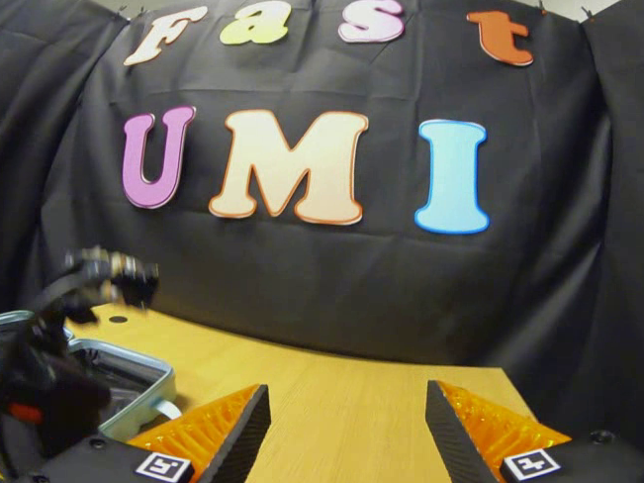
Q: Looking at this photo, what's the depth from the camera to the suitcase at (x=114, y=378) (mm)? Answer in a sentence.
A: The depth is 424 millimetres.
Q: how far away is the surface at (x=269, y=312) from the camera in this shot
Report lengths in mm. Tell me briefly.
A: Roughly 763 millimetres.
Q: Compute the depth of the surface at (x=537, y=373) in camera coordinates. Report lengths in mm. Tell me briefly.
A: About 667 millimetres.
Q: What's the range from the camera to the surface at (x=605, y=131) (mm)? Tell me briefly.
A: 623 millimetres, roughly.
